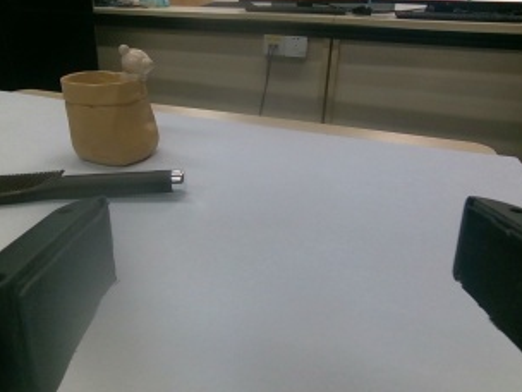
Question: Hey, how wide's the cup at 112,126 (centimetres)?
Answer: 7.4 centimetres

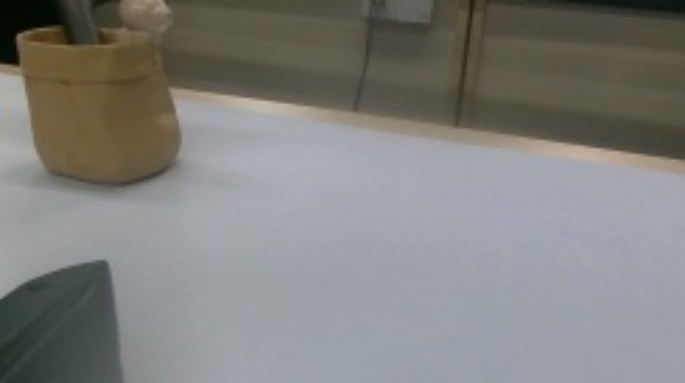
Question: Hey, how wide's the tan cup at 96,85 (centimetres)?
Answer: 7.6 centimetres

